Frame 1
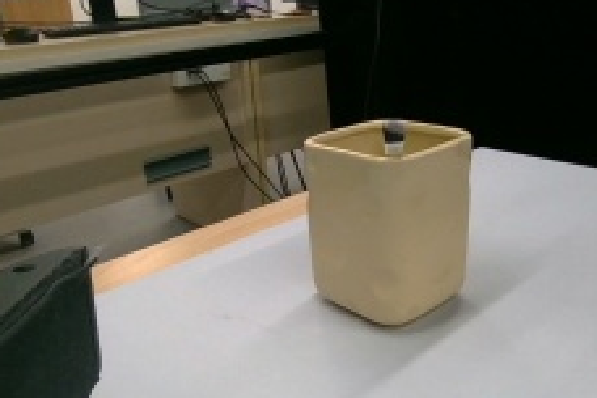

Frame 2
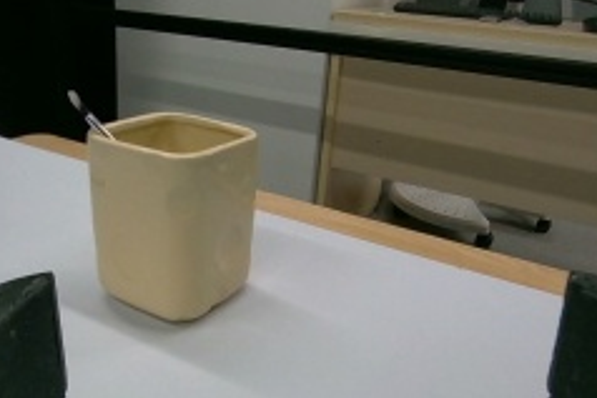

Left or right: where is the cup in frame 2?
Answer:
left
